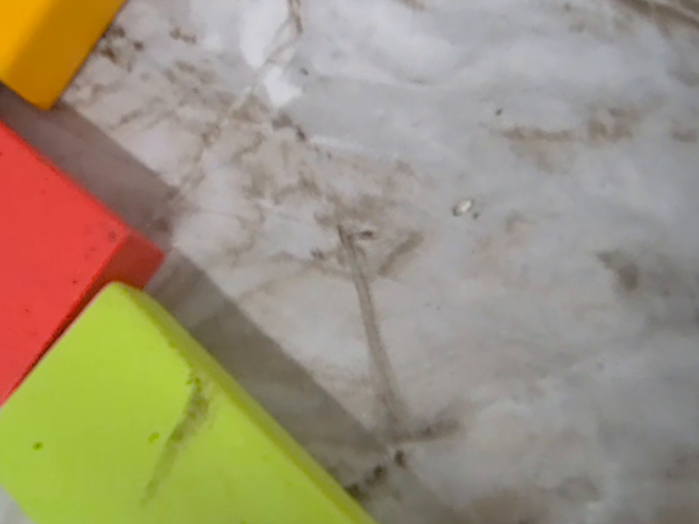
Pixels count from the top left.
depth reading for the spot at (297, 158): 115 mm
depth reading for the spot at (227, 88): 118 mm
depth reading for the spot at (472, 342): 106 mm
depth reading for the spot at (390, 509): 103 mm
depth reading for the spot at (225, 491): 91 mm
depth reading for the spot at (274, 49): 119 mm
